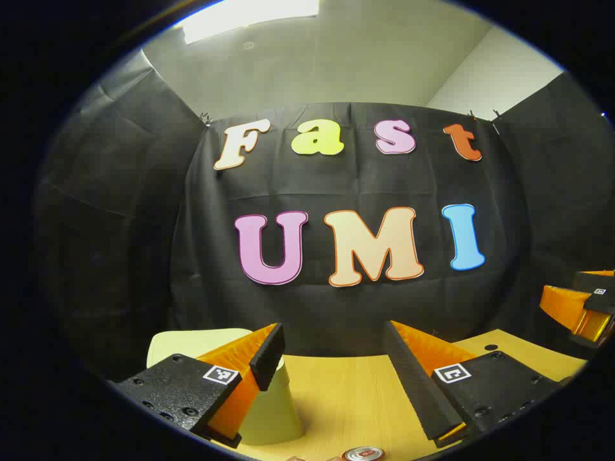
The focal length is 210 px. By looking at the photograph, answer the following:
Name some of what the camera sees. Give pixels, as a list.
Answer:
- pop can (363, 454)
- wooden desktop (341, 397)
- pale yellow-green bin (271, 417)

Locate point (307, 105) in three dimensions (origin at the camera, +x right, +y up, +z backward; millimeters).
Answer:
(-25, 747, -880)

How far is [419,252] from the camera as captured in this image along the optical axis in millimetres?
617

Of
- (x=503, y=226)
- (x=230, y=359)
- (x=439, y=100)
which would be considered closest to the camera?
(x=230, y=359)

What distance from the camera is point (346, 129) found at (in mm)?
794

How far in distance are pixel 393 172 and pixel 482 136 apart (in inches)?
25.85

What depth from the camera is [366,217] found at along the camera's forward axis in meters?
0.685

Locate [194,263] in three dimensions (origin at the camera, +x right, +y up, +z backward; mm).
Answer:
(-495, -157, -772)

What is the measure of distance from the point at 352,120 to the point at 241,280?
3.016ft

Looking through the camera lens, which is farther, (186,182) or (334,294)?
(186,182)

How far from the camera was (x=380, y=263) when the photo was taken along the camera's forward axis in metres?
0.643

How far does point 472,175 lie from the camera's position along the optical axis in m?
0.628

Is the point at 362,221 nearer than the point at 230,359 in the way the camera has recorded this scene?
No

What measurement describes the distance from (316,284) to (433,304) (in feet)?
1.386

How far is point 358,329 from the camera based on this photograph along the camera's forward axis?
0.620 m

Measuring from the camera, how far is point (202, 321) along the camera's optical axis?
0.725 meters

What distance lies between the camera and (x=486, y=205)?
58.2 centimetres

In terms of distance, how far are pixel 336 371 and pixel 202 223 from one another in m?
0.822
